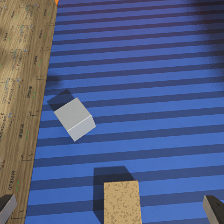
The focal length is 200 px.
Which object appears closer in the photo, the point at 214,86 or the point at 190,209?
the point at 190,209

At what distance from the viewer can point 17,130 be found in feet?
3.757

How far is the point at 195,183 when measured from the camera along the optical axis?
1.052ft

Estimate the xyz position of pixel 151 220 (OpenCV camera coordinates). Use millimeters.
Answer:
(62, 169, 302)

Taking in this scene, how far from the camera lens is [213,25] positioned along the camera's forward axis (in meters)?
0.501

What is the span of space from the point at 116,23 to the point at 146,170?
398 millimetres

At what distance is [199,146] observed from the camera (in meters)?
0.350

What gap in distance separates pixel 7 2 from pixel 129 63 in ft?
5.970

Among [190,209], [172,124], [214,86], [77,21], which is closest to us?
[190,209]

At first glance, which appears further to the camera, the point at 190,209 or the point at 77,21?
the point at 77,21

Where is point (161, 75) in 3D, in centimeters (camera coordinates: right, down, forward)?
(11.3, -8.3, 43.6)

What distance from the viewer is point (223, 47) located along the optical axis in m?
0.462

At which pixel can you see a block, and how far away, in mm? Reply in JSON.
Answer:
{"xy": [75, 119], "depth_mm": 345}

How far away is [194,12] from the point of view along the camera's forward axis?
20.94 inches

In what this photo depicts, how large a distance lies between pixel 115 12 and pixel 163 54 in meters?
0.206

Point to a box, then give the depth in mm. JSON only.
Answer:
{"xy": [122, 202], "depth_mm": 290}

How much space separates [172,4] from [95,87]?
35.6 cm

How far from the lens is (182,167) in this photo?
1.101 ft

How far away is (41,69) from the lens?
1.353 m
